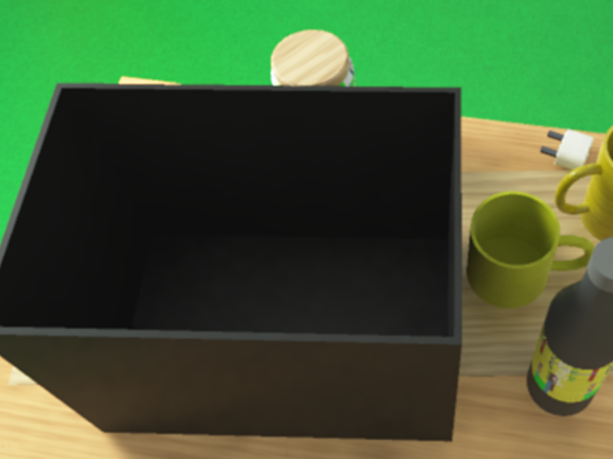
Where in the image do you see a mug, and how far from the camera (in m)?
(517, 243), 0.712 m

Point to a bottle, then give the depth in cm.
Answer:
(584,330), 49.5 cm

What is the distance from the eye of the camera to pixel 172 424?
0.643m

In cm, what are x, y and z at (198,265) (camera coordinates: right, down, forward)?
(-10.2, 3.4, 75.1)

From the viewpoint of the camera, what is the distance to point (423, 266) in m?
0.715

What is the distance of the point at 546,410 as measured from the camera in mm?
628

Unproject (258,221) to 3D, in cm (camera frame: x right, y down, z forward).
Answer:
(-4.4, -0.8, 73.2)

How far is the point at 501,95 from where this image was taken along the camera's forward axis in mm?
1927

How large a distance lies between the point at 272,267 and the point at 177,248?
0.097 metres

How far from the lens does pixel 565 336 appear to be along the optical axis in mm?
510

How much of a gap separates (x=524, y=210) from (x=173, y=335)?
0.348 meters

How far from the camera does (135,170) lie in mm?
678

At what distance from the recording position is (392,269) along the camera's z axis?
28.28 inches

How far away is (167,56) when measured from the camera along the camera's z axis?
2.141 m
